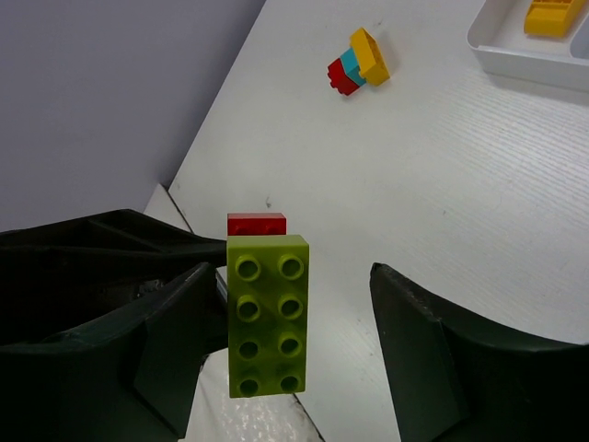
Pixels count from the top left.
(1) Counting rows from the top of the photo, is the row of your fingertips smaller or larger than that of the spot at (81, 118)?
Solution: larger
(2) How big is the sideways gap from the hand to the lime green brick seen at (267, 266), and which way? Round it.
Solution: left: 1 cm
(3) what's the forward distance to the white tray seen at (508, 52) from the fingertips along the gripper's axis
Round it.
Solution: 21 cm
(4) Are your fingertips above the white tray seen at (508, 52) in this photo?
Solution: no
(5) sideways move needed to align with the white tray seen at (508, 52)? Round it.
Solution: right: 17 cm
